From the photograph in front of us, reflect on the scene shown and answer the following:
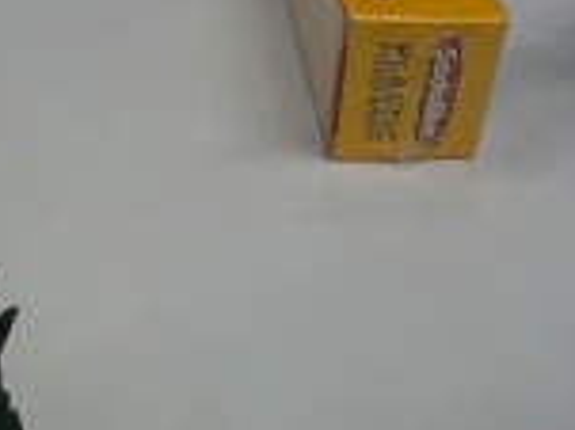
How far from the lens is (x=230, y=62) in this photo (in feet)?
1.115

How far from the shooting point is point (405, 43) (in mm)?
265

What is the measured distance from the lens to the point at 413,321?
229 millimetres

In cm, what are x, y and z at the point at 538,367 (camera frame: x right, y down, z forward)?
(6.6, 4.0, 21.9)

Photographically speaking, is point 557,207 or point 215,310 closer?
point 215,310

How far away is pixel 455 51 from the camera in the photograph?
0.270 metres

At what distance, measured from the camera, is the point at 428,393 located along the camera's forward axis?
20.9 centimetres

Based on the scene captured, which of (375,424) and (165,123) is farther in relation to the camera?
(165,123)

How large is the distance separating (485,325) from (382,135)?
0.082m

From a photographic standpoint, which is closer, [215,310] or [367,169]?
[215,310]

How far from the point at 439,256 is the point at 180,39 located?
161 millimetres

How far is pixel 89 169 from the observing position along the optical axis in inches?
10.83

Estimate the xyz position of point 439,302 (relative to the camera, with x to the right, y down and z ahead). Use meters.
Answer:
(0.043, 0.025, 0.237)

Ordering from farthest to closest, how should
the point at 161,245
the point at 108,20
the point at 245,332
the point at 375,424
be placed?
1. the point at 108,20
2. the point at 161,245
3. the point at 245,332
4. the point at 375,424

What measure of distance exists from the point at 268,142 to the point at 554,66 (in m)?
0.135

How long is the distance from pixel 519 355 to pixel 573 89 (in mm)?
155

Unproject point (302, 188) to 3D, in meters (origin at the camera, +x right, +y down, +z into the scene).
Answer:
(0.005, -0.008, 0.275)

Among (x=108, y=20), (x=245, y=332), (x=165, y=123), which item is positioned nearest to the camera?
(x=245, y=332)

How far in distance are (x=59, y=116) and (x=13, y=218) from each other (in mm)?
61

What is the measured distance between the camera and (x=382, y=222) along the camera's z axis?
0.264 meters

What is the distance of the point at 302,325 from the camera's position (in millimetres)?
225

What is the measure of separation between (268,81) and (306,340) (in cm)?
14.0

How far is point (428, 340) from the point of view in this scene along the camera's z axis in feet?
0.736
